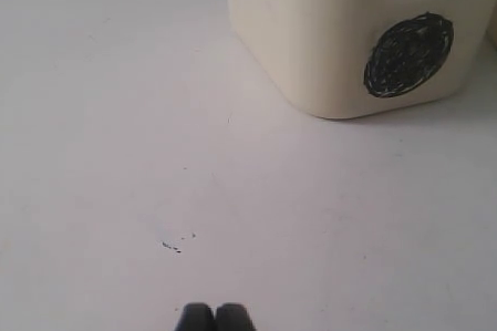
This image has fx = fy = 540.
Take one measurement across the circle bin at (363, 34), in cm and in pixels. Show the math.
Physical size: about 20.5 cm
Opposite edges: (241, 38), (482, 38)
Size in the image = 482 - 241 = 241 px
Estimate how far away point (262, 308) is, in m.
0.29
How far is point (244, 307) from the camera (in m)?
0.29
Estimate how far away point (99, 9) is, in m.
0.65
